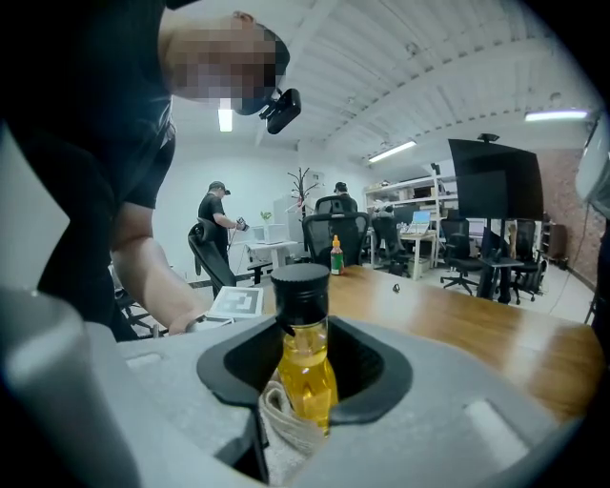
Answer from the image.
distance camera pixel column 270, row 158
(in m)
Maybe 2.789 m.
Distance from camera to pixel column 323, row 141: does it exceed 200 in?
no
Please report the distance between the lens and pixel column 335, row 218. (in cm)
I'd say 101.2 cm.
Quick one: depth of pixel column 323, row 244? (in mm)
Pixel column 323, row 244 sits about 1132 mm away.
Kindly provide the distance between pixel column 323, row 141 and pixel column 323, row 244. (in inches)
Close to 120.8 in.
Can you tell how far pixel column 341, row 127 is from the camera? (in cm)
I'd estimate 242.1 cm.
